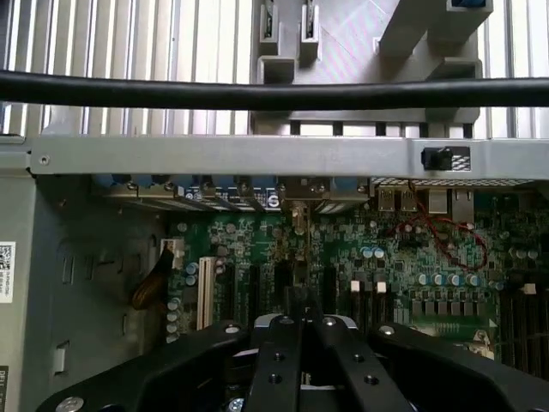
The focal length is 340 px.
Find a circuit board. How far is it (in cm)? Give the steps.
Location: (374, 265)
Endpoints: (185, 255), (508, 276)
Apparent span = √((508 − 185)² + (276 − 255)²) = 324 px
Physical span ≈ 27.0 cm
Distance from the camera = focal length × physical span ÷ apparent span = 340 × 27.0 ÷ 324 = 28.3 cm
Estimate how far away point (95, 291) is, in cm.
19.3
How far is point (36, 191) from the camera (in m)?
0.14
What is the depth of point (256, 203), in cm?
22.4
